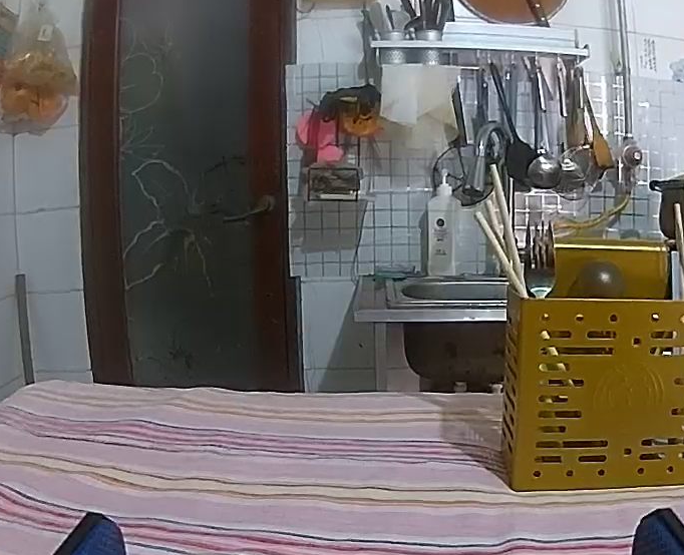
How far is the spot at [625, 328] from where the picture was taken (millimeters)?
That's 360 mm.
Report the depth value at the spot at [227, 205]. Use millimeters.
Looks like 1716 mm.
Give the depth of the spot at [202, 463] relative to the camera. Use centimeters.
Estimated at 42.1 cm.
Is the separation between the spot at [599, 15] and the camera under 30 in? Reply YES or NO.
NO
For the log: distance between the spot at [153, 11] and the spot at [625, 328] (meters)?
Roughly 1.718 m.
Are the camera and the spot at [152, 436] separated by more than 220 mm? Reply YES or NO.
YES
